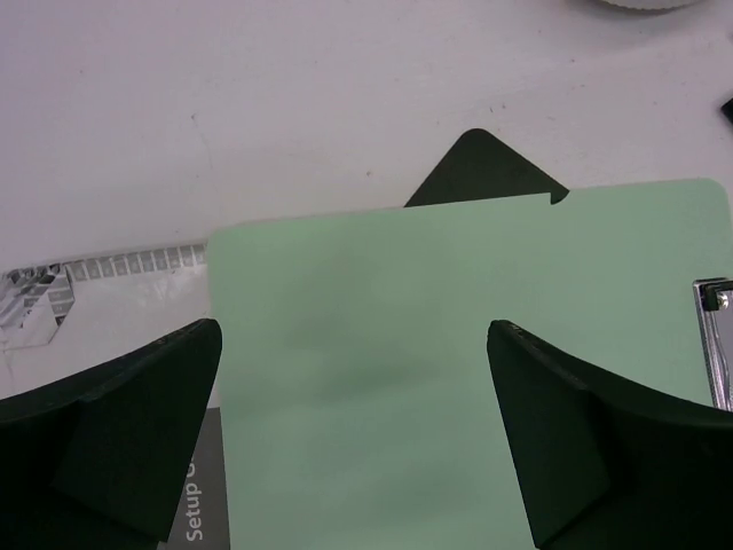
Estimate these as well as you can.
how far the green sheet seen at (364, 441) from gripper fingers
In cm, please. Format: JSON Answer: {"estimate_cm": 13}
